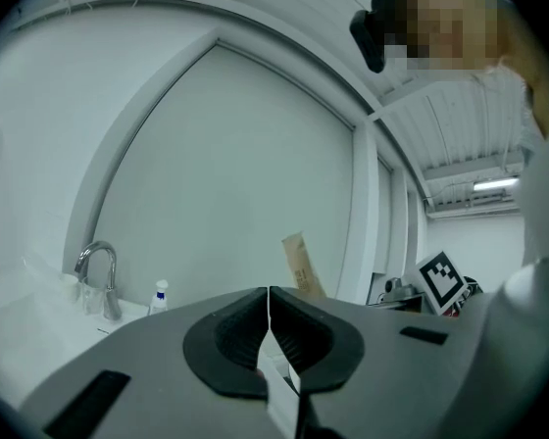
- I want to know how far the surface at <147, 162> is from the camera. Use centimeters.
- Maybe 50.9 cm.
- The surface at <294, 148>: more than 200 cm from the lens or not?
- no
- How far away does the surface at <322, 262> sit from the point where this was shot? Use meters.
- Around 0.924 m.
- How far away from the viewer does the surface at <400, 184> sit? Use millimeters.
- The surface at <400, 184> sits about 1555 mm away.
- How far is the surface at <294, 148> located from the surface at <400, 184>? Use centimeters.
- ~162.0 cm
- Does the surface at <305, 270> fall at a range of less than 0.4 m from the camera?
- yes
